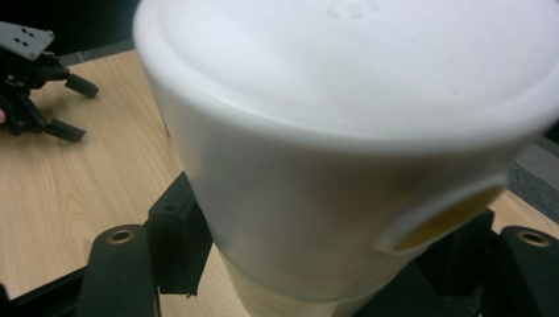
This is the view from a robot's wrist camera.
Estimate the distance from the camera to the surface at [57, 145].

37 centimetres

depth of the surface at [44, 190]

33 centimetres

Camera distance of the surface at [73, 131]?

36 centimetres

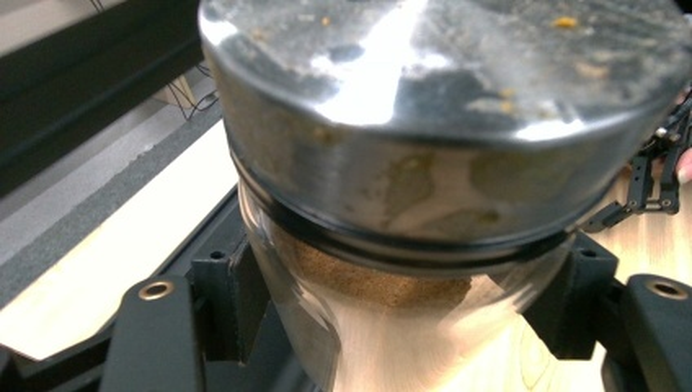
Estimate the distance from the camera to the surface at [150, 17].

24 centimetres

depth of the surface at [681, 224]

32 centimetres

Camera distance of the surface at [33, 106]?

20 centimetres

